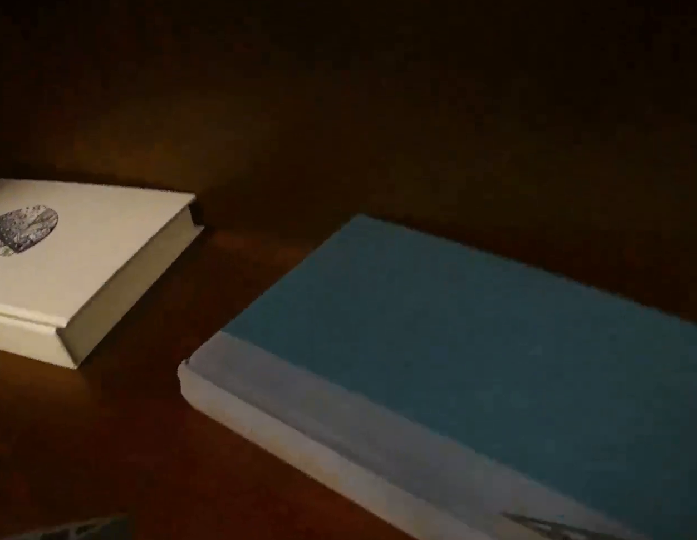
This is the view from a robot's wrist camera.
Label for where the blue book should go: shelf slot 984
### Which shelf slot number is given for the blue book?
The blue book should go in shelf slot 984.

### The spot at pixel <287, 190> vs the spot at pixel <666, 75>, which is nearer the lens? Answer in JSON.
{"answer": "spot at pixel <666, 75>"}

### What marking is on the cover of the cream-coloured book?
A dark, heart-like patterned design

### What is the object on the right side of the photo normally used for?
It is a book, which is normally used for reading.

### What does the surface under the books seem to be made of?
Dark reddish-brown wood

